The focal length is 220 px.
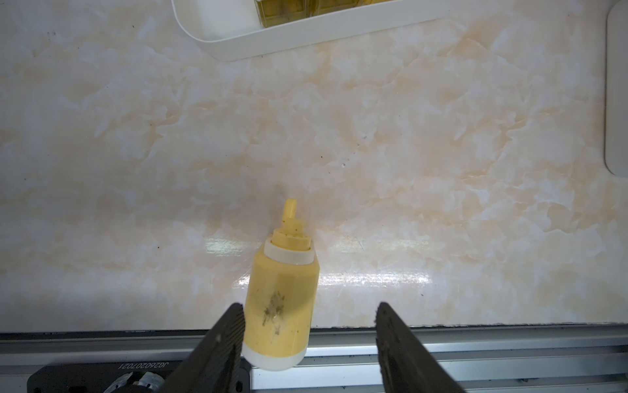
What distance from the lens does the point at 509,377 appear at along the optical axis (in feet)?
0.760

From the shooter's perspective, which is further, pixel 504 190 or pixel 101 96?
pixel 504 190

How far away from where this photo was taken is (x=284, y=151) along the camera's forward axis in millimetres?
213

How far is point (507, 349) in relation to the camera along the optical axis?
0.230m

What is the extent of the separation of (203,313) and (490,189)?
0.309m

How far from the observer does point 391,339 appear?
8.2cm

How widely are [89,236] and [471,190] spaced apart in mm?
374

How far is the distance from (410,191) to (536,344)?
0.672 ft

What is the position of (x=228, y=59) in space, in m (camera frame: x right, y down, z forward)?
(-0.077, -0.115, 0.205)

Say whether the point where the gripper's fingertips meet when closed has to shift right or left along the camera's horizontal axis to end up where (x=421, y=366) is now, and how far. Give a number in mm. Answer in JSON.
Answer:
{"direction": "right", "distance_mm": 32}

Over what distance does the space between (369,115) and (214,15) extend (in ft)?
0.564

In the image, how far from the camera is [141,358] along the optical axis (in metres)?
0.210

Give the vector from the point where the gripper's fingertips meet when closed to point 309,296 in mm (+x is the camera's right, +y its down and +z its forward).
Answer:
(-1, 11, 43)

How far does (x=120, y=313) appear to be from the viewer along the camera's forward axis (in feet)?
0.685

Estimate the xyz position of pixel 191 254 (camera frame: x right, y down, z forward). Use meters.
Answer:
(-0.114, 0.057, 0.211)

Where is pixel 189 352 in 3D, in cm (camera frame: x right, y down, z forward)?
(-11.8, 14.6, 21.3)

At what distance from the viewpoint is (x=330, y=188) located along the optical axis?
0.709 ft

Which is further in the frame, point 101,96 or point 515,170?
point 515,170

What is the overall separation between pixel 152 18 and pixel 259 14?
0.334 feet

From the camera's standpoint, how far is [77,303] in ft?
0.679

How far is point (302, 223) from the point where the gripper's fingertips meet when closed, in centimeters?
11.8

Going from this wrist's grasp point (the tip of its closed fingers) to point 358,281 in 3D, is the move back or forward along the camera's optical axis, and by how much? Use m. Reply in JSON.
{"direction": "forward", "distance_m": 0.124}

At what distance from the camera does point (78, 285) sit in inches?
8.14

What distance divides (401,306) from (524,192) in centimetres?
16.8
